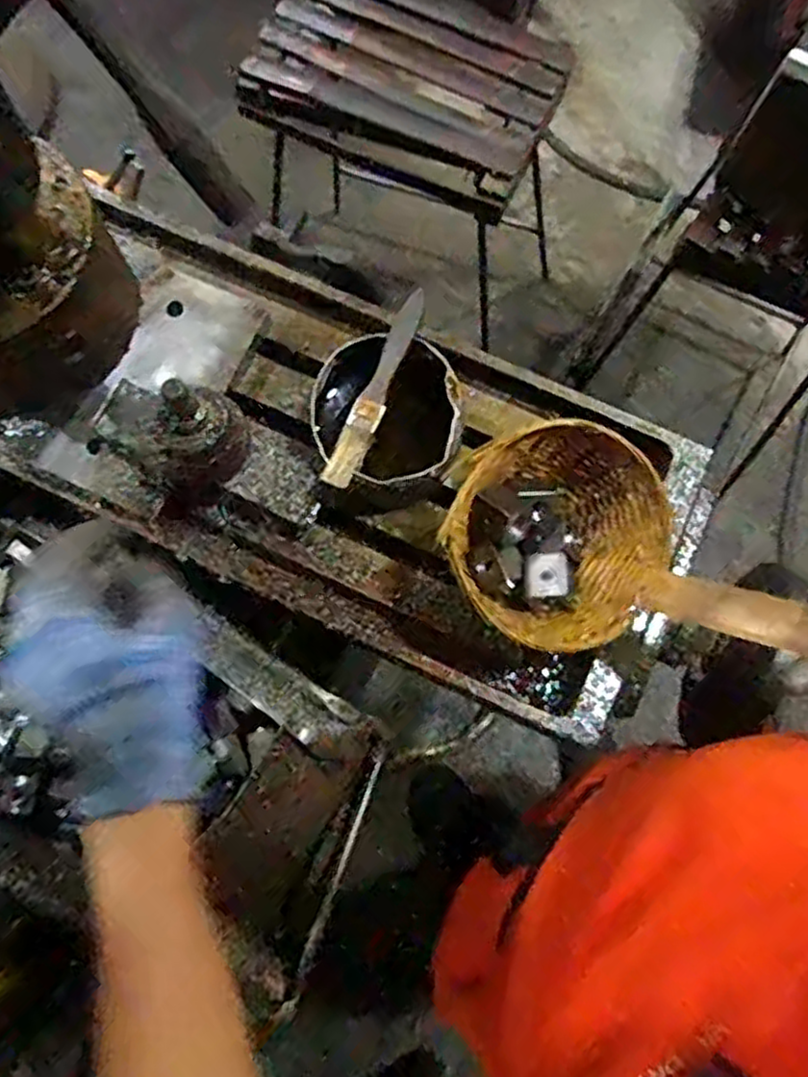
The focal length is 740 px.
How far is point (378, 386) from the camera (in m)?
0.489
